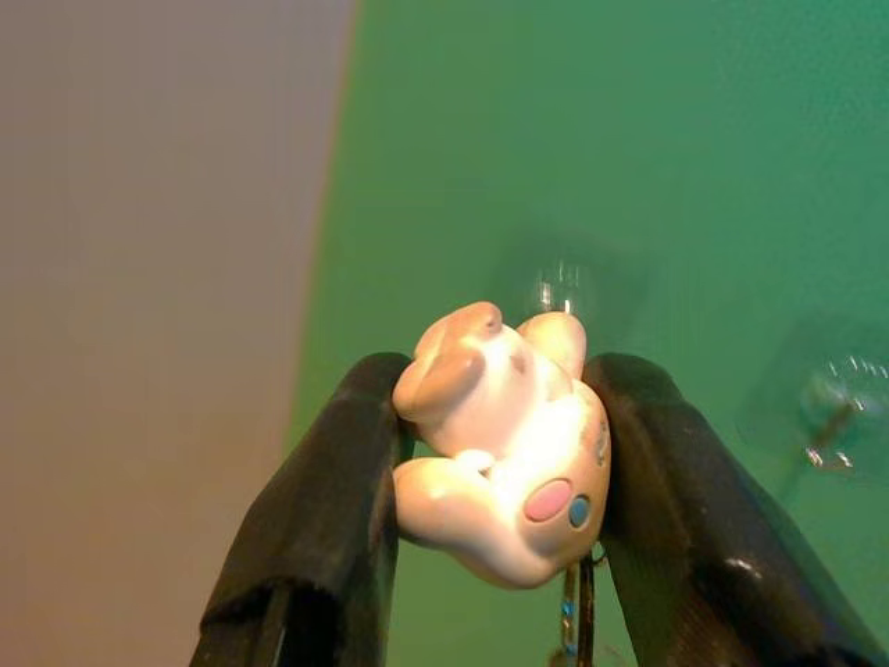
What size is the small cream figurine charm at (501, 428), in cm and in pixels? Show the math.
Actual size ~ 3.7 cm
Edges: (500, 312), (504, 586)
Apparent size = sqrt((504 - 500)**2 + (586 - 312)**2) = 274 px
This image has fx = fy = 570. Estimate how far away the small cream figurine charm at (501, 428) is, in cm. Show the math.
Depth = focal length * actual size / apparent size = 570 * 3.7 / 274 = 7.7 cm
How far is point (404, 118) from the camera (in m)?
0.187
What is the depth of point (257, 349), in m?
0.254
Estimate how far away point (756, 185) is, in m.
0.167
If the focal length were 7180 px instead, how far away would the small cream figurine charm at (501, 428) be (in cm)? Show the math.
Depth = focal length * actual size / apparent size = 7180 * 3.7 / 274 = 97.0 cm
